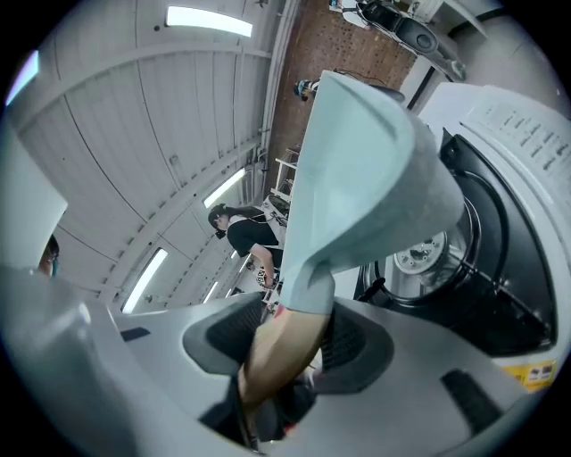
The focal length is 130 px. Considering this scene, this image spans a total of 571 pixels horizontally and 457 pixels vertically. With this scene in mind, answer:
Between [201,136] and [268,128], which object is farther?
[268,128]

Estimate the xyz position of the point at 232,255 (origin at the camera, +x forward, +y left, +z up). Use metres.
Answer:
(4.675, 2.043, -0.965)

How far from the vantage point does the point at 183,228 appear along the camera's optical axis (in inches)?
92.29

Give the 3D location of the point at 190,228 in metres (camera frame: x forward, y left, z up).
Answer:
(2.562, 2.130, 0.010)

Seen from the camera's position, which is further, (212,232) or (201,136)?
(212,232)

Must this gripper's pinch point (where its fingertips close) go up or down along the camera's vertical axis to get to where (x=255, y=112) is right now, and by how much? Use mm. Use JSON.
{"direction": "up", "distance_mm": 2821}

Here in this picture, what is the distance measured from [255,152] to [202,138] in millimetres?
1653

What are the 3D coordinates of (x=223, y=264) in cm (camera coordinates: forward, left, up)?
(458.7, 237.7, -129.6)

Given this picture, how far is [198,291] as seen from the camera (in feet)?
12.52

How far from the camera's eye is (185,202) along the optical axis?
76.13 inches

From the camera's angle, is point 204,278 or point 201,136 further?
point 204,278

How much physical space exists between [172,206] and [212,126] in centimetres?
151.2

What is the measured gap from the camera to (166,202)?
5.615 ft

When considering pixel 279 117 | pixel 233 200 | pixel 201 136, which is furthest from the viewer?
pixel 233 200

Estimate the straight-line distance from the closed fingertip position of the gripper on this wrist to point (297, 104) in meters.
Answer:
3.49

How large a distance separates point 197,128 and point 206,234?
2510mm

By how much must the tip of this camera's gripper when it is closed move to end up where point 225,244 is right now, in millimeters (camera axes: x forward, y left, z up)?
(4312, 2182, -460)

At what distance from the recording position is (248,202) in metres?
4.37

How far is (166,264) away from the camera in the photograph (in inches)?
85.07

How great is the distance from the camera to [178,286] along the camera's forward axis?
9.042ft

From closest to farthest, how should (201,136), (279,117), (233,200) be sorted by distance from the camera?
(201,136) < (279,117) < (233,200)

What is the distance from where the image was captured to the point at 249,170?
3345 mm

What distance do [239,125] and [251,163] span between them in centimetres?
116.2

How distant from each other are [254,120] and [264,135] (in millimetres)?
500

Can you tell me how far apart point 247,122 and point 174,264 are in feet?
11.83

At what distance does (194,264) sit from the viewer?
3154 mm
